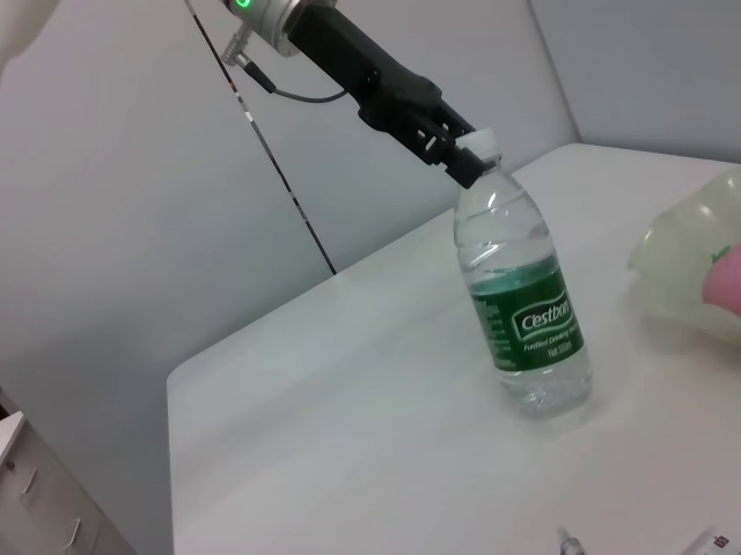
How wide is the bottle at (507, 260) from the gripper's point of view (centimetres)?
approximately 5.8cm
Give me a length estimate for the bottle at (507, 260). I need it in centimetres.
approximately 19.3cm
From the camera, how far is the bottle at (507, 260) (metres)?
approximately 0.433m
